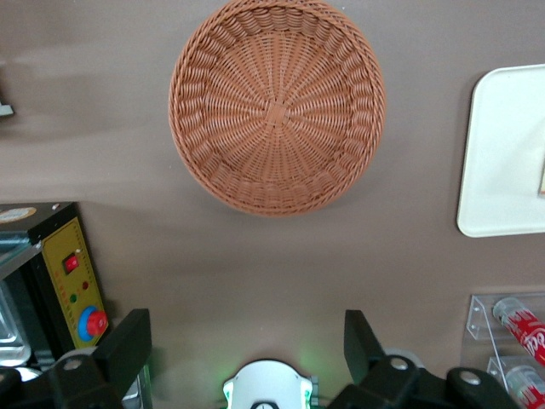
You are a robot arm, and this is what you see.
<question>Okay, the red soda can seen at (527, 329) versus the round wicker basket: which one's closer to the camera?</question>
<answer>round wicker basket</answer>
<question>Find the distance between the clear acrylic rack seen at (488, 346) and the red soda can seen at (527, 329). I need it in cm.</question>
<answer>11.5</answer>
